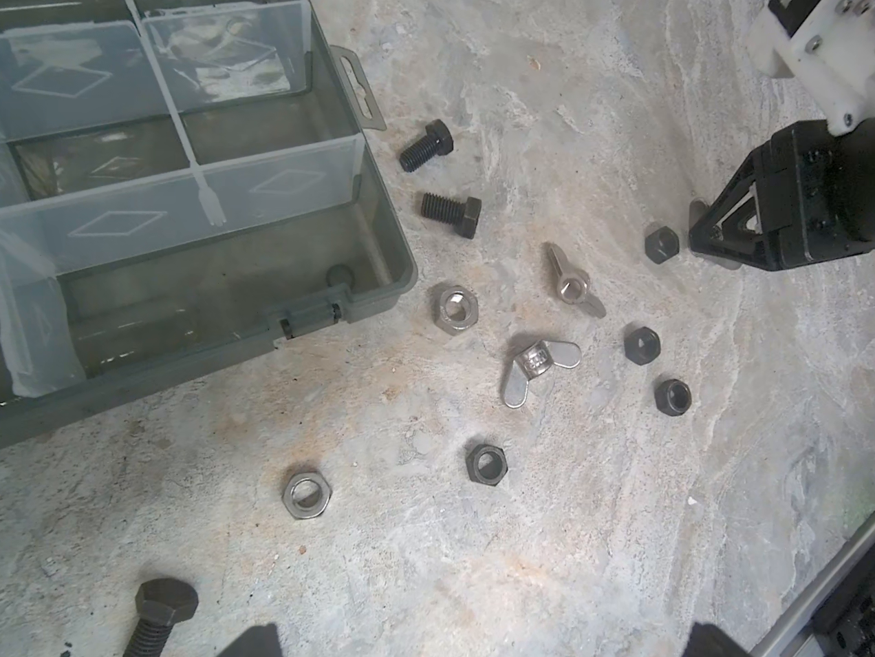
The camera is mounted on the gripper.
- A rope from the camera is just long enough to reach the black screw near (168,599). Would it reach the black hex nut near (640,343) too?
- no
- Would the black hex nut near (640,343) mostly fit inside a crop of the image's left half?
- no
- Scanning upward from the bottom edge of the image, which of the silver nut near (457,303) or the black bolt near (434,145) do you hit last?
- the black bolt
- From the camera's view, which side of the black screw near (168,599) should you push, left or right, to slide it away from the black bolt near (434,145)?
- right
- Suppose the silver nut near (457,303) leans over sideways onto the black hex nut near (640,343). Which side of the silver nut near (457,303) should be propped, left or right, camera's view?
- right
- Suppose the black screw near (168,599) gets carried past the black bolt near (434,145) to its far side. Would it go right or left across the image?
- right
